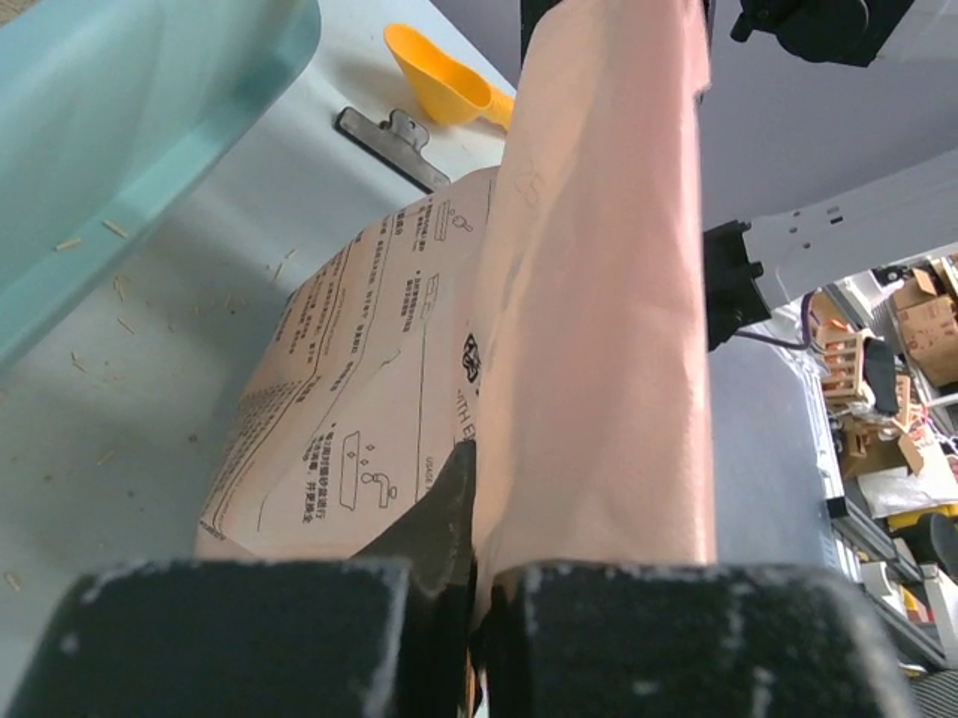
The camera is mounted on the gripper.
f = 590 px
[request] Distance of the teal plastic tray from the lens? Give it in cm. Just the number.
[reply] 16.9
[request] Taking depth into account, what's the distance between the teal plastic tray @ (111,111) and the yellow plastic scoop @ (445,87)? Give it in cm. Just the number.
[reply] 33.3
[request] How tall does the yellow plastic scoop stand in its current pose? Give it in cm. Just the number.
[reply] 4.2
